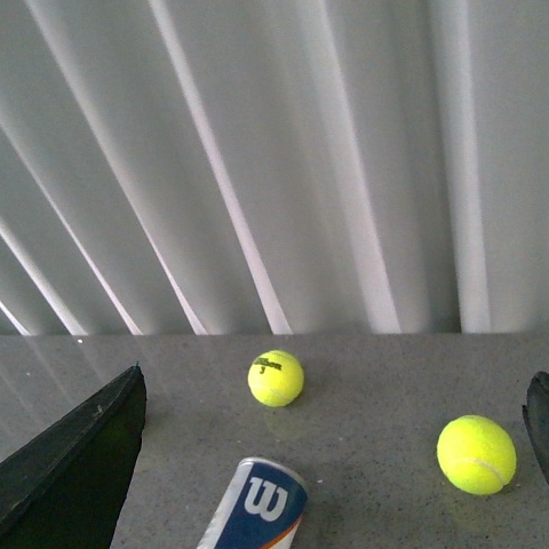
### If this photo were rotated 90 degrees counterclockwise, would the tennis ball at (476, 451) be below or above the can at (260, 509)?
above

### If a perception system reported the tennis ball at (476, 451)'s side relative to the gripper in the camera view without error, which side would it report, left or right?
right

